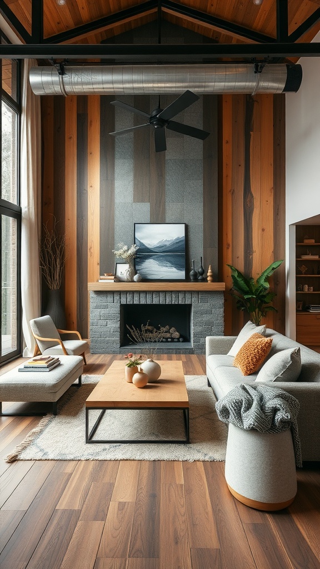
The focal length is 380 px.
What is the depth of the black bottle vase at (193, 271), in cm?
629.3
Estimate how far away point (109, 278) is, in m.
6.160
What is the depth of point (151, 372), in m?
3.256
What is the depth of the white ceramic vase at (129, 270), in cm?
627.3
